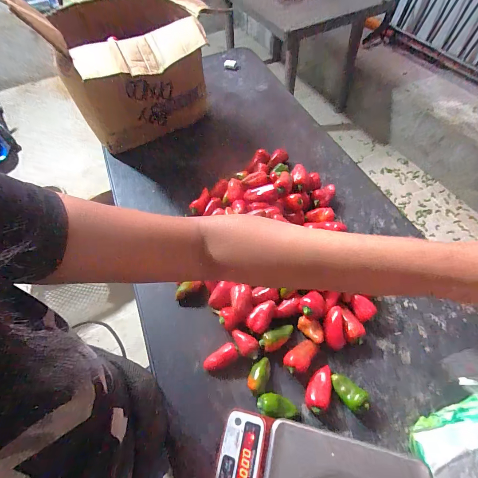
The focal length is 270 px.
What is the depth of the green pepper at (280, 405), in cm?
52.4
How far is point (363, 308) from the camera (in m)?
0.60
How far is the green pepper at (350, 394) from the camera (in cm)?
52.9
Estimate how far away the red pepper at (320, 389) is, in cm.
53.7
